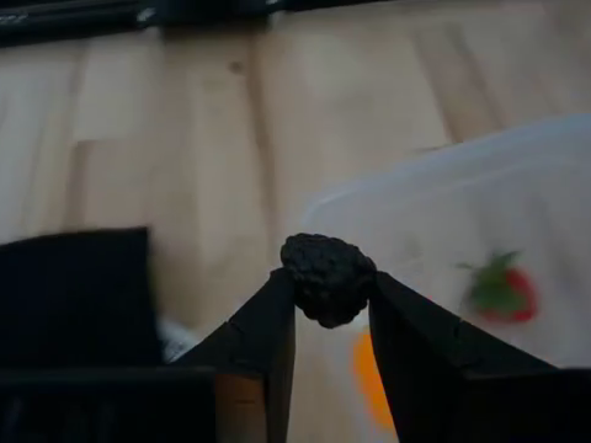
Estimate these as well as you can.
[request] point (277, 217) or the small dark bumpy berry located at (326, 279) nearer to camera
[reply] small dark bumpy berry located at (326, 279)
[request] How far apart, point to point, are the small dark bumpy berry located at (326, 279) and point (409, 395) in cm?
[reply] 3.4
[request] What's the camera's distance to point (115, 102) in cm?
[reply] 32.3
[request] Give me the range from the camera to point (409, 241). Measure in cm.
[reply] 25.6
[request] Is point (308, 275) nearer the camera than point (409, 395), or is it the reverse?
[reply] point (409, 395)
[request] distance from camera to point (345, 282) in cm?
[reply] 10.1
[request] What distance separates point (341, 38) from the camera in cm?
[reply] 34.7
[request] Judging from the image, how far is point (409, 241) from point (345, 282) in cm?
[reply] 16.7
